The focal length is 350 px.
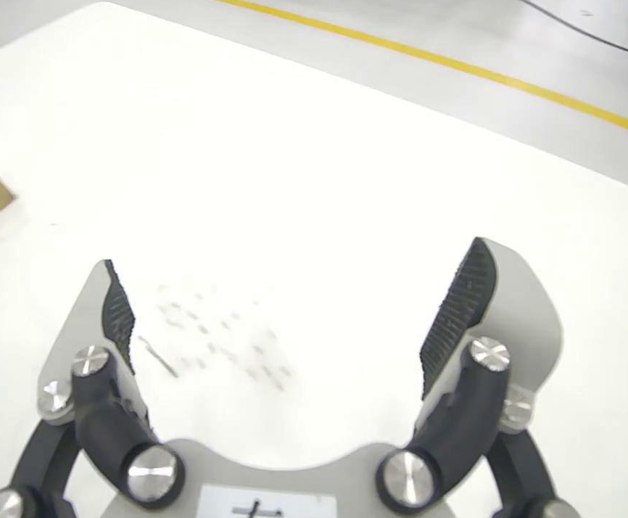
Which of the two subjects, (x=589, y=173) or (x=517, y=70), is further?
(x=517, y=70)

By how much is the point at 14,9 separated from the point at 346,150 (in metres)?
3.11

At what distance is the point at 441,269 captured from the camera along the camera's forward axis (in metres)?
0.27

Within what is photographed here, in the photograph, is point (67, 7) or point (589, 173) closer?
point (589, 173)

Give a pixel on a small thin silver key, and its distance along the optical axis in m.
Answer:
(157, 355), 0.229 m

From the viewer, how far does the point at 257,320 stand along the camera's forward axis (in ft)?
0.81

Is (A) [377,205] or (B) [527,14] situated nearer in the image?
(A) [377,205]

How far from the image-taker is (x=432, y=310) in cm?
25.6

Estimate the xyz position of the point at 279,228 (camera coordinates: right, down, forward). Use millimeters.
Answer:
(-27, -27, 288)

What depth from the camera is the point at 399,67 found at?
5.498 feet

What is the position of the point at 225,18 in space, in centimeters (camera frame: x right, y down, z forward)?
(-51.1, -144.2, 191.8)

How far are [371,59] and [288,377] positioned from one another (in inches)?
72.91

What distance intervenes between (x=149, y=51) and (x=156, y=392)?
0.45 meters

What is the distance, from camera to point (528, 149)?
349 millimetres

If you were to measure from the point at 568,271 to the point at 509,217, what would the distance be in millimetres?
58

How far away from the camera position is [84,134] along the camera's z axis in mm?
346

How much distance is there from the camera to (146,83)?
393mm

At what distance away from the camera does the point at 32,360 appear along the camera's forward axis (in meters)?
0.22
